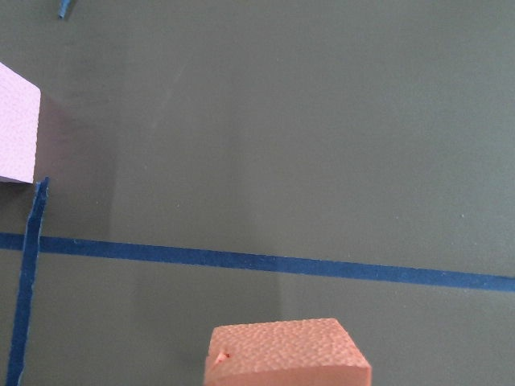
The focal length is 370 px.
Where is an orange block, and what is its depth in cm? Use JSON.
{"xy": [286, 354], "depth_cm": 13.5}
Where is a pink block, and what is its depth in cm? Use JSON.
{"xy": [16, 129], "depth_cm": 21.6}
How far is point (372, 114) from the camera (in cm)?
24.8
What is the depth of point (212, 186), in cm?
23.9
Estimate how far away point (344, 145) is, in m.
0.245
